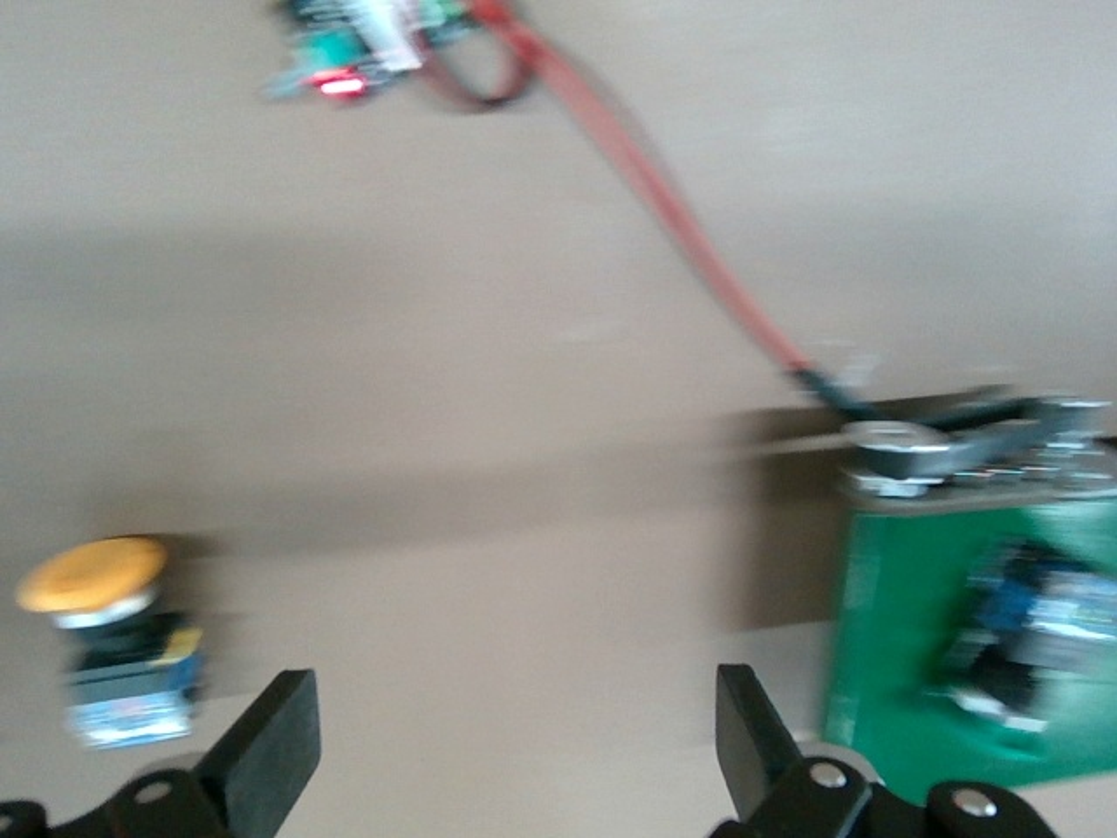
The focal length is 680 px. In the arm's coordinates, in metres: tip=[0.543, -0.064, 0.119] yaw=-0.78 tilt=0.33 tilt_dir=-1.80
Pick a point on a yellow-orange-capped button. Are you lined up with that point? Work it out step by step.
Yellow-orange-capped button: at (105, 638)
Going straight down, the gripper lands at: (483, 469)
Gap right in the image ≈ -0.144 m
Gap up in the image ≈ -0.042 m
Image right, in the arm's axes = (cos(yaw), sin(yaw)) = (cos(-0.78), sin(-0.78)) = (0.711, -0.703)
Image up, in the arm's axes = (-sin(yaw), cos(yaw)) = (0.703, 0.711)
Move = gap right × image right + gap up × image up = -0.144 × (0.711, -0.703) + (-0.042) × (0.703, 0.711) = (-0.132, 0.071) m
Target = tip + move = (0.543, -0.064) + (-0.132, 0.071) = (0.411, 0.007) m
Length of the move = √((-0.132)² + 0.071²) = 0.150 m
Lined up (within 0.02 m)? 0.150 ≥ 0.02, so no
